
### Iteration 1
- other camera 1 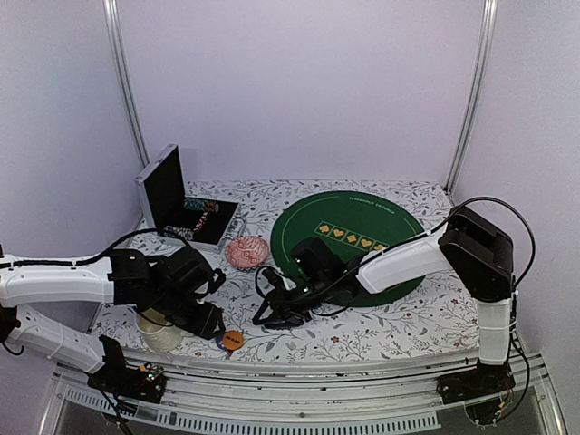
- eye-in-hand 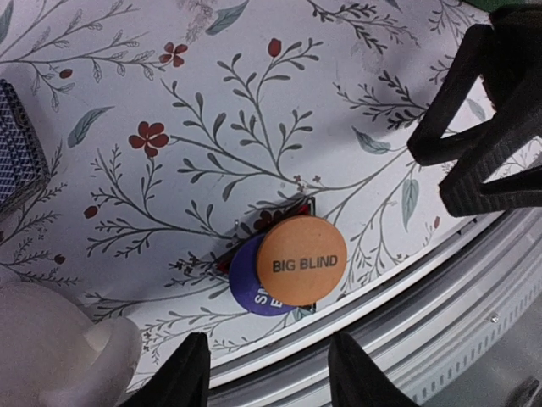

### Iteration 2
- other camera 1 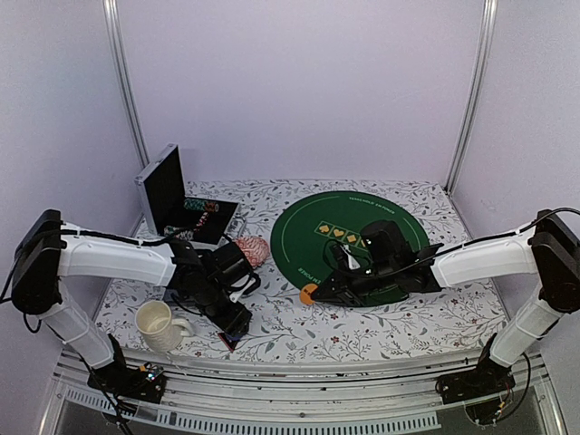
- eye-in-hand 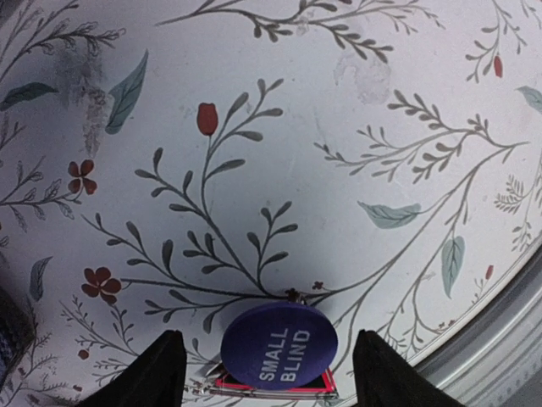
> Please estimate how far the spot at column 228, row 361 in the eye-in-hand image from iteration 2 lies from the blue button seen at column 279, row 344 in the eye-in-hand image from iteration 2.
They're about 2.2 cm apart.
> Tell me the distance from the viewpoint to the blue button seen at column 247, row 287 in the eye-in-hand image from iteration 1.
It's about 14.2 cm away.
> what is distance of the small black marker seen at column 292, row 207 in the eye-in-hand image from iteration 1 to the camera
15.7 cm from the camera.
